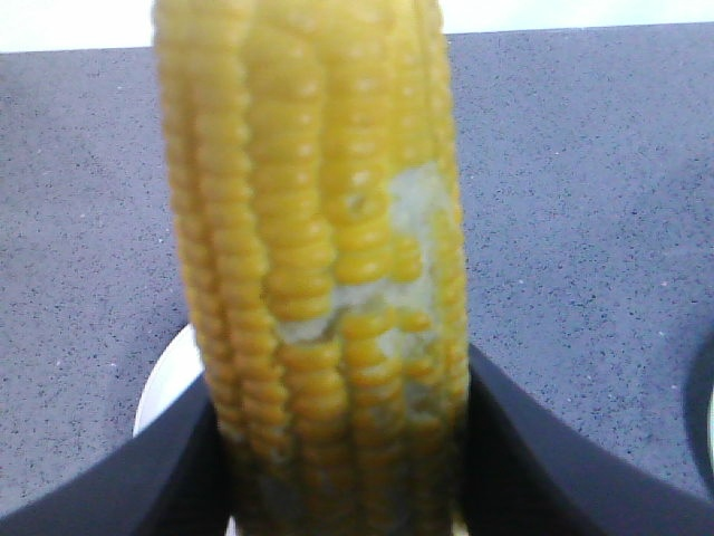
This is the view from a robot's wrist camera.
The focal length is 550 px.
Q: How much distance separates the camera from the bright yellow husked corn cob at 324,279?
A: 159 millimetres
B: 78 millimetres
C: 112 millimetres
D: 227 millimetres
A: B
Q: Could you check if point 531,290 is closer to the camera than 300 millimetres?
A: No
B: Yes
A: A
Q: Along the viewing direction, how far away is point 212,355?
A: 87 millimetres
B: 175 millimetres
A: A
Q: From where the camera sits, does point 125,240 lie nearer than point 186,270?
A: No
B: Yes
A: A
Q: Point 654,307 nearer to the lens than point 706,93?
A: Yes
B: No
A: A
